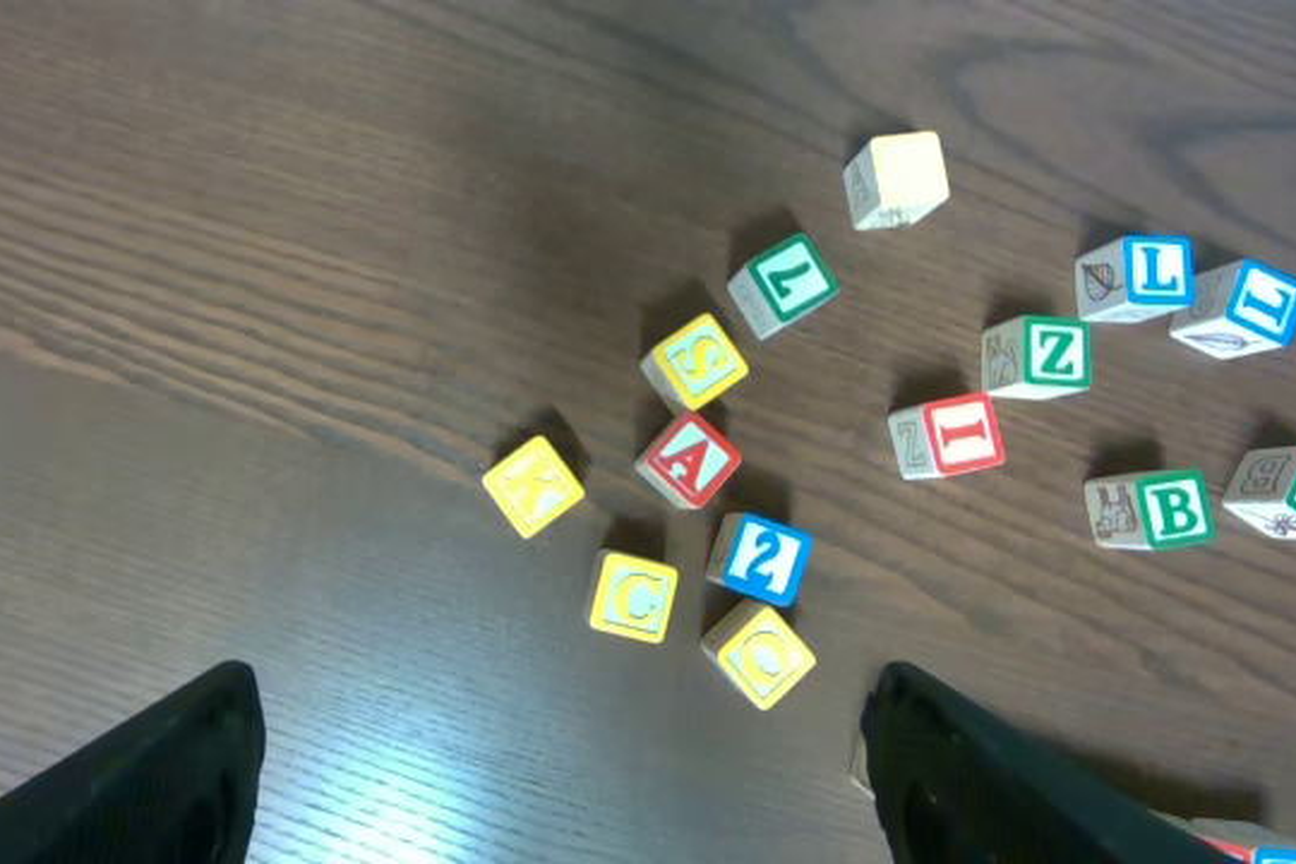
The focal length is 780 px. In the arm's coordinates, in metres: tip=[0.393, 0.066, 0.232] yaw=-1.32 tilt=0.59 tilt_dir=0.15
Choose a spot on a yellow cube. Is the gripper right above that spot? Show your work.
Yellow cube: at (534, 488)
Spot straight below the gripper: (514, 586)
Error right in the image ≈ 0.006 m
Error up in the image ≈ 0.040 m
Image right, in the arm's axes = (cos(yaw), sin(yaw)) = (cos(-1.32), sin(-1.32)) = (0.248, -0.969)
Image up, in the arm's axes = (-sin(yaw), cos(yaw)) = (0.969, 0.248)
Move = error right · image right + error up · image up = 0.006 · (0.248, -0.969) + 0.040 · (0.969, 0.248) = (0.040, 0.004) m
Target = tip + move = (0.393, 0.066) + (0.040, 0.004) = (0.433, 0.070) m
Length of the move = √(0.040² + 0.004²) = 0.040 m
Lined up (within 0.02 m)? 0.040 ≥ 0.02, so no
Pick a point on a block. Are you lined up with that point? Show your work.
Block: at (896, 171)
Spot straight below the gripper: (514, 586)
Error right in the image ≈ 0.157 m
Error up in the image ≈ 0.174 m
Image right, in the arm's axes = (cos(yaw), sin(yaw)) = (cos(-1.32), sin(-1.32)) = (0.248, -0.969)
Image up, in the arm's axes = (-sin(yaw), cos(yaw)) = (0.969, 0.248)
Move = error right · image right + error up · image up = 0.157 · (0.248, -0.969) + 0.174 · (0.969, 0.248) = (0.208, -0.109) m
Target = tip + move = (0.393, 0.066) + (0.208, -0.109) = (0.601, -0.043) m
Length of the move = √(0.208² + (-0.109)²) = 0.235 m
Lined up (within 0.02 m)? 0.235 ≥ 0.02, so no
